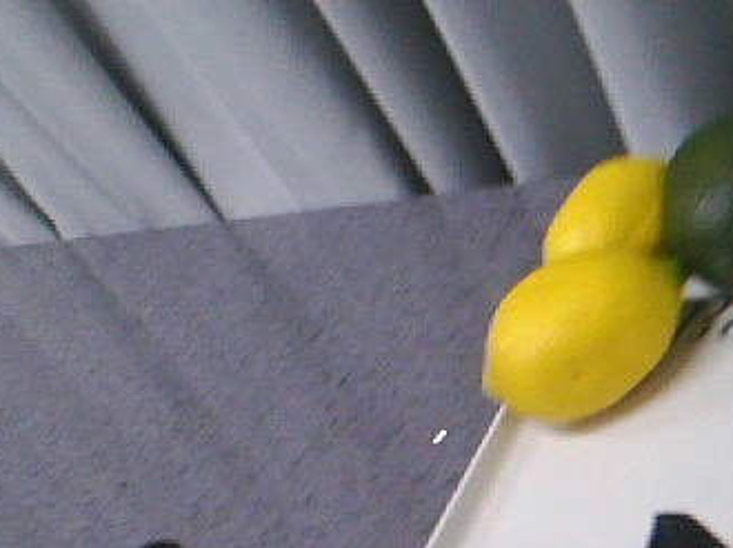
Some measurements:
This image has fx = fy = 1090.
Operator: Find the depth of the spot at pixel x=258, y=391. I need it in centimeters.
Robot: 61.3
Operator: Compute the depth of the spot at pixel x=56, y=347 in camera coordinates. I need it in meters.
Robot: 0.794
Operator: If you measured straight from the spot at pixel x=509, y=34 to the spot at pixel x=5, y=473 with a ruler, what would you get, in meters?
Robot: 0.406
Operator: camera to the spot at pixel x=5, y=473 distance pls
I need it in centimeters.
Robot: 68.8
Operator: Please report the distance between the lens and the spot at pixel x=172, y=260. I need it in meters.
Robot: 0.808
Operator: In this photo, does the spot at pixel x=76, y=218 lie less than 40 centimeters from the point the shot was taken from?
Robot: No.
